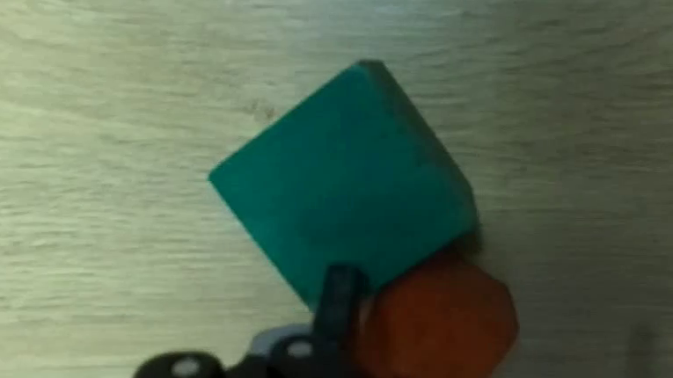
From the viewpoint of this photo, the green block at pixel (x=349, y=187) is 0.157 metres away.
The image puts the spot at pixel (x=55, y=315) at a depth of 0.237 metres.
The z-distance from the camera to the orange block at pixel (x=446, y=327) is 0.175 metres.
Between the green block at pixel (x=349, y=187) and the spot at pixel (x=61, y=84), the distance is 0.118 metres.
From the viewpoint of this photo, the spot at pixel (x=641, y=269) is 0.202 metres away.
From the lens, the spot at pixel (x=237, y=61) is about 0.211 metres away.
